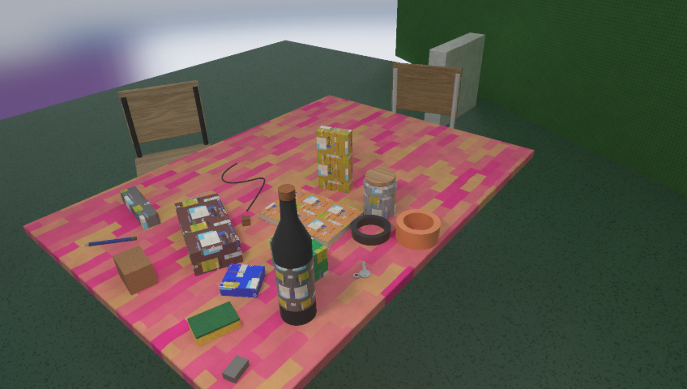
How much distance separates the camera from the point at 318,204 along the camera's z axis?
1.269 m

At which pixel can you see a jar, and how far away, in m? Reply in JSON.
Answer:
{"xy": [380, 192], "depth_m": 1.184}

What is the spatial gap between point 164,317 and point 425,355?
1355 millimetres

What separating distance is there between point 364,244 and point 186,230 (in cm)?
43.1

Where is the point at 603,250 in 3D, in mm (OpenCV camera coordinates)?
(1463, 313, 2591)

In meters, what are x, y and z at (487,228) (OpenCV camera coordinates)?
(0.870, 0.208, 2.781)

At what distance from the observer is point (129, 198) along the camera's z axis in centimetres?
129.0

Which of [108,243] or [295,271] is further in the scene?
[108,243]

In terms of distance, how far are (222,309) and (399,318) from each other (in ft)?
4.593

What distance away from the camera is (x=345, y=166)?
1310 millimetres

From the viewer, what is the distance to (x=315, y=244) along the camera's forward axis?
1.028 meters

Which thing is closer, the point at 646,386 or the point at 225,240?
the point at 225,240

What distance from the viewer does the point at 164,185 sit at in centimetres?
141.8

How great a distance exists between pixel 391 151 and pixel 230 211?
60.0 cm

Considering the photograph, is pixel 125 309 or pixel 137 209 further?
pixel 137 209

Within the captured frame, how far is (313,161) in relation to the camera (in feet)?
5.022

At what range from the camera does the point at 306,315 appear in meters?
0.922

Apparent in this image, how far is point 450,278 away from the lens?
2.418m

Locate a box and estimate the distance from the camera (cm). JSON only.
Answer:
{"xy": [242, 280], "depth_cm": 100.4}

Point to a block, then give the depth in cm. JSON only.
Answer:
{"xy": [236, 369], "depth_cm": 82.4}
